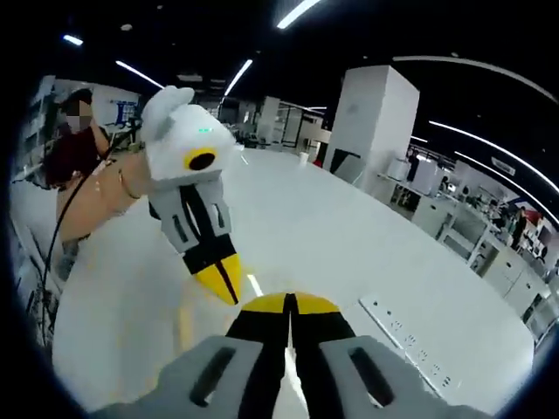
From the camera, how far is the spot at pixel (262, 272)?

Maybe 0.326 meters.

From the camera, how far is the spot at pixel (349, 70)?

Maybe 2.641 meters.

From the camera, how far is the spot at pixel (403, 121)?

Maybe 2.463 meters.

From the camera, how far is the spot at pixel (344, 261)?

Maybe 0.405 meters.

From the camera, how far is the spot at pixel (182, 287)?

Maybe 0.245 meters.

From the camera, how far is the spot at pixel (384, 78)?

Maybe 2.010 meters.

